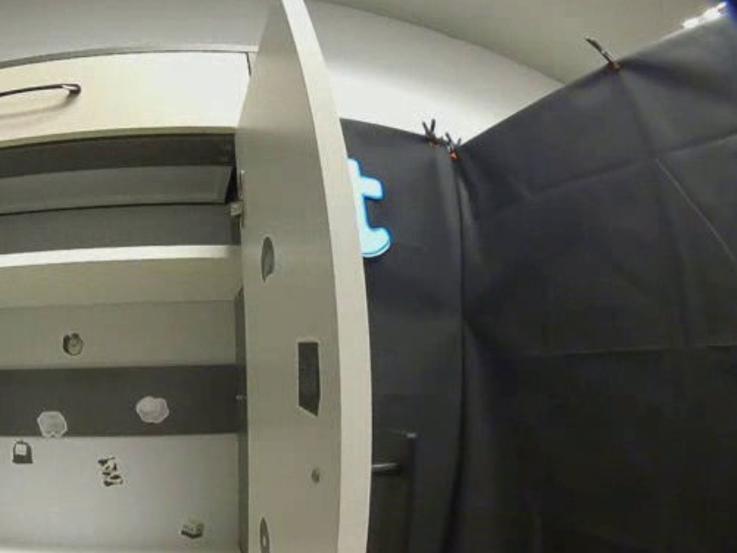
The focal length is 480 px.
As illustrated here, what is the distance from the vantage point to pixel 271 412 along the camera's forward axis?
31.2 centimetres

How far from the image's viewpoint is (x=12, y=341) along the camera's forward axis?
56.1 cm

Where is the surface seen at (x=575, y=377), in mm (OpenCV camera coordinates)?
(438, 196, 888)

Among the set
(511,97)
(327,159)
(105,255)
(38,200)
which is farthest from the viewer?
(511,97)

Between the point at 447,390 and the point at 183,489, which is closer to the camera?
the point at 183,489

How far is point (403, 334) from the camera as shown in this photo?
1.103 metres

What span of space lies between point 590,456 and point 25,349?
1.028 meters

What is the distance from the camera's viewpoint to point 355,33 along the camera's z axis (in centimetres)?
153.4

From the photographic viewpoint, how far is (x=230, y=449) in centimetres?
66.9

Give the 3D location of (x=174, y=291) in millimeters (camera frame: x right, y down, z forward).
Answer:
(-262, 20, 603)

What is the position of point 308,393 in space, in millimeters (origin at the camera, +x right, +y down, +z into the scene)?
(-30, 68, 235)

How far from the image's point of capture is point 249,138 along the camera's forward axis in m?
0.409

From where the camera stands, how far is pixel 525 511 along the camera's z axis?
0.879m

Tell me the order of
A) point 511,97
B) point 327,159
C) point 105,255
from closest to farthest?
point 327,159 < point 105,255 < point 511,97

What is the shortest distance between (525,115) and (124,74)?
3.257 feet

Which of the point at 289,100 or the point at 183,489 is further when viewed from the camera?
the point at 183,489

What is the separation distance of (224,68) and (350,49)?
3.682ft

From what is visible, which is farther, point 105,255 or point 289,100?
point 105,255

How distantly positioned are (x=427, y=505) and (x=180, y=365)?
2.393 feet

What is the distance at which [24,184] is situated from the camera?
499mm

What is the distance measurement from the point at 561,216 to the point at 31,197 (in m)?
1.017

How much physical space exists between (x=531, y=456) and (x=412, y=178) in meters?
0.828

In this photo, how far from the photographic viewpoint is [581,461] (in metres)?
0.808
